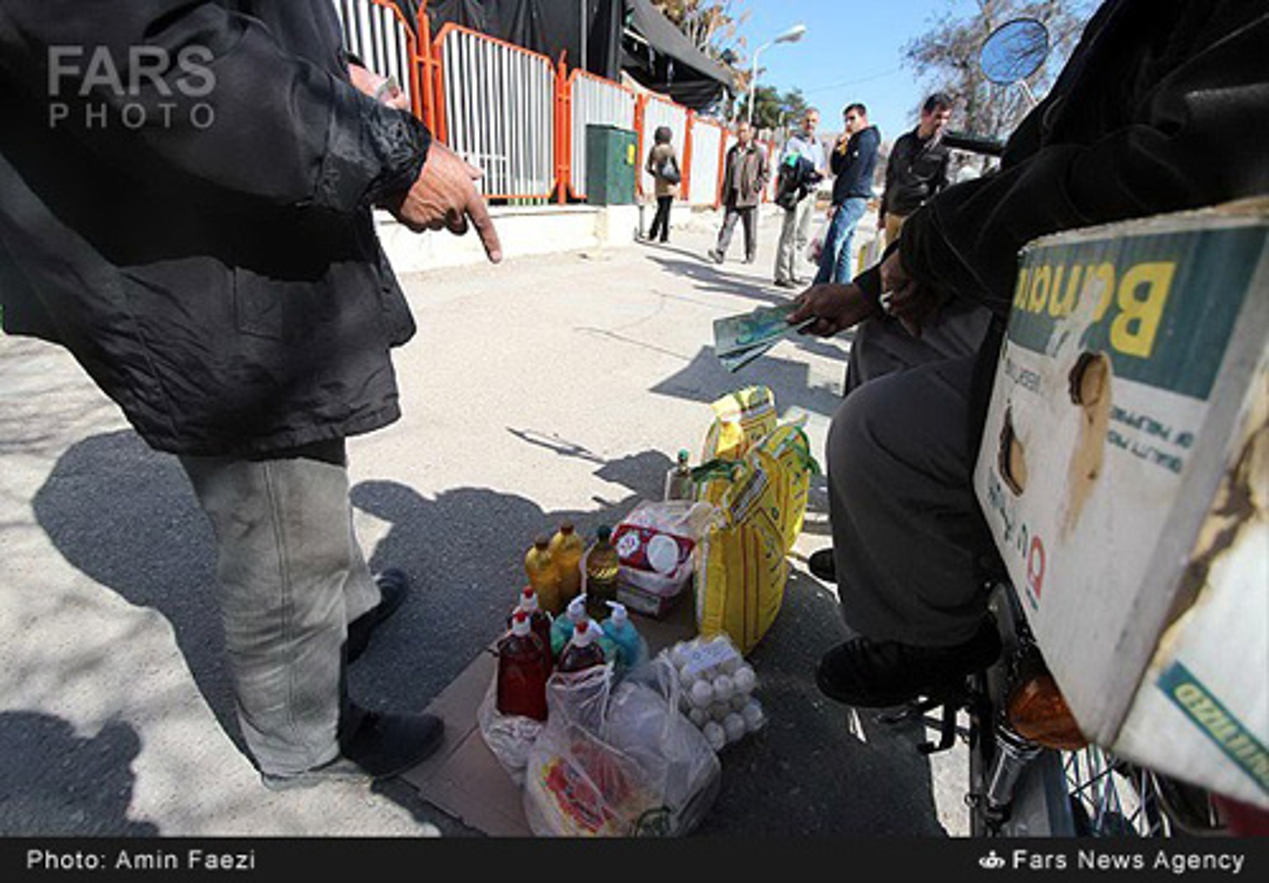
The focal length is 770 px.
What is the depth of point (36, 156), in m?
0.81
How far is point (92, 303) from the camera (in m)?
0.84
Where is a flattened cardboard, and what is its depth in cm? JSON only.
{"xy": [473, 757], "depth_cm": 122.0}
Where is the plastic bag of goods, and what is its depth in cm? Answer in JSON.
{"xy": [618, 759], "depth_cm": 106.5}
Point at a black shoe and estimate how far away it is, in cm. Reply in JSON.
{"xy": [371, 749], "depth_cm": 117.0}
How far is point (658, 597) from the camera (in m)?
1.51
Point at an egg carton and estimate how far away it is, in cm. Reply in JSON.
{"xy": [716, 688], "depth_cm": 125.4}
